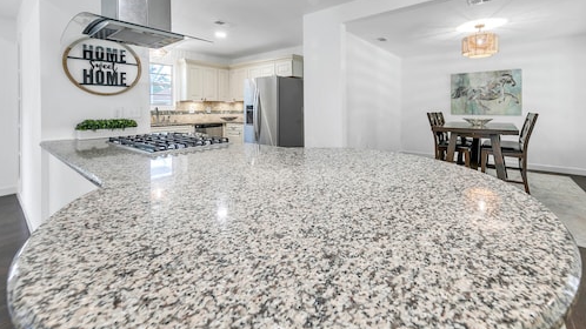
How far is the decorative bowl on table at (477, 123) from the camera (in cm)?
385.9
